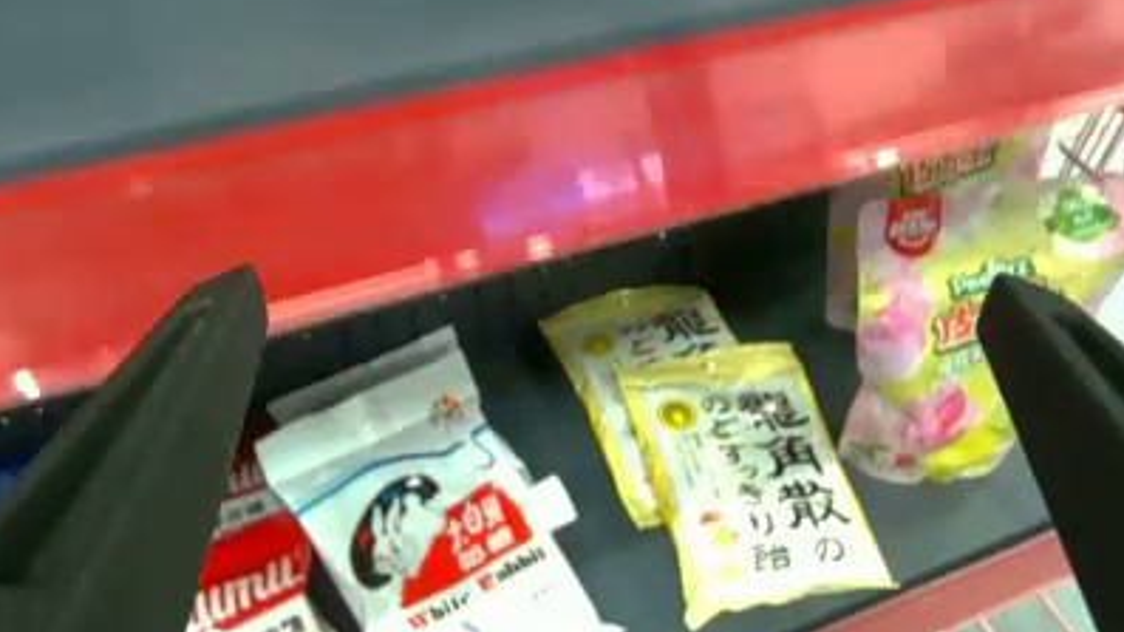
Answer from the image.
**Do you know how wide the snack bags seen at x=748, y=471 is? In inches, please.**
4.9 in

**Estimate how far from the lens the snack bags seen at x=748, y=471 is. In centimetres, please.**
59.1 cm

